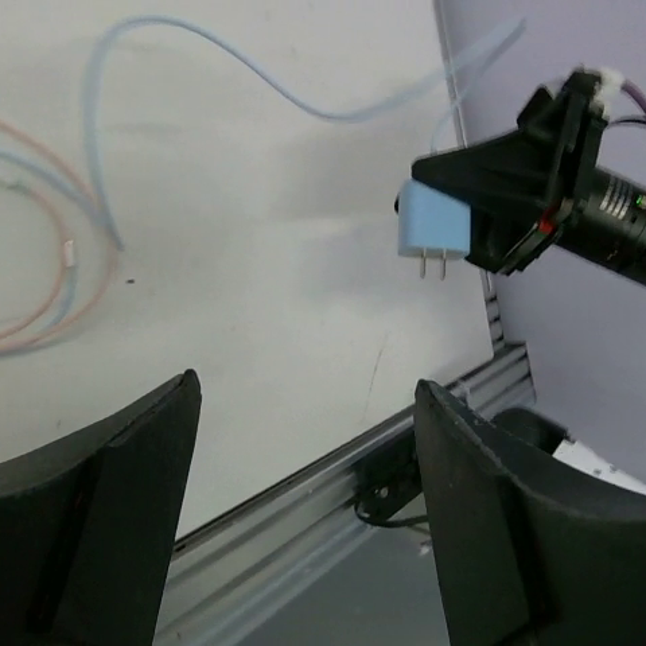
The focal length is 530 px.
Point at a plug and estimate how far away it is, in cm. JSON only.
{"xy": [434, 222], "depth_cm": 32.4}
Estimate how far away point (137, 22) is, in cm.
38.2
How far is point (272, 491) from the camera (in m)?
0.453
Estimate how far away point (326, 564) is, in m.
0.486
